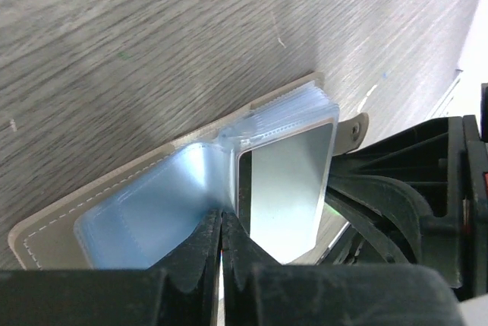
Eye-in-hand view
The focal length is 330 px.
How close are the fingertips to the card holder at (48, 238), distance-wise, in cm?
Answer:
7.2 centimeters.
